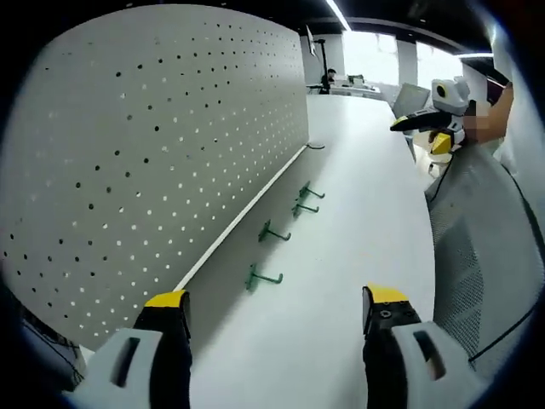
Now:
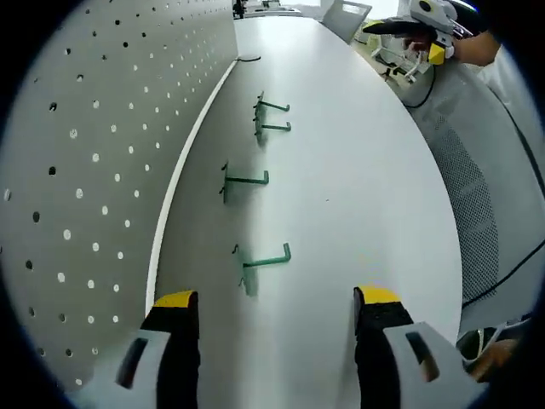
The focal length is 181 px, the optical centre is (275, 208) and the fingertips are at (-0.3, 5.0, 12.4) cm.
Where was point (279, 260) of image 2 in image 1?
[273, 280]
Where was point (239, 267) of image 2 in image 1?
[249, 274]
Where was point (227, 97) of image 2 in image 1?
[288, 176]
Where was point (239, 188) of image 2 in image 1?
[271, 237]
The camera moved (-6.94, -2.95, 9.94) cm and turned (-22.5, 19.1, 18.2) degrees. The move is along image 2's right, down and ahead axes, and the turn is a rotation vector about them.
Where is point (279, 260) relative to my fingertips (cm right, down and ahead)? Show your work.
Same point in image 1: (273, 280)
Lens distortion: small
With the camera's turn undone = (273, 280) rotated by (22.5, -19.1, -18.2) degrees = (224, 214)
Shift in x = 224 - 279 = -55 px
Pixels from centre = 224 - 275 = -51 px
Depth = (focal length * move right - pixels from centre * move ahead) / shift = (181 * (-6.94) - (-51) * 9.94) / (-55) = (-1256.14 - (-506.94)) / (-55) = -749.2 / (-55) = 13.6 cm
Right of the camera = (x - centre x) * depth / focal length = (279 - 275) * 13.6 / 181 = 0.3 cm
Down from the camera = (y - centre y) * depth / focal length = (260 - 208) * 13.6 / 181 = 3.9 cm
Offset = (right, down, depth) - fingertips = (0.3, 3.9, 13.6) - (-0.3, 5.0, 12.4) = (0.6, -1.1, 1.2) cm
Between the fingers? maybe
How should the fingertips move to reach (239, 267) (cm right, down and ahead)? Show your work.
Same point in image 1: (249, 274)
Lens distortion: too large to triangulate
Estimated depth ≈ 14.2 cm
Right of the camera ≈ -3.0 cm
Down from the camera ≈ 4.9 cm
Offset = (right, down, depth) - fingertips = (-3.0, 4.9, 14.2) - (-0.3, 5.0, 12.4) = (-2.7, -0.1, 1.8) cm
Between the fingers? no
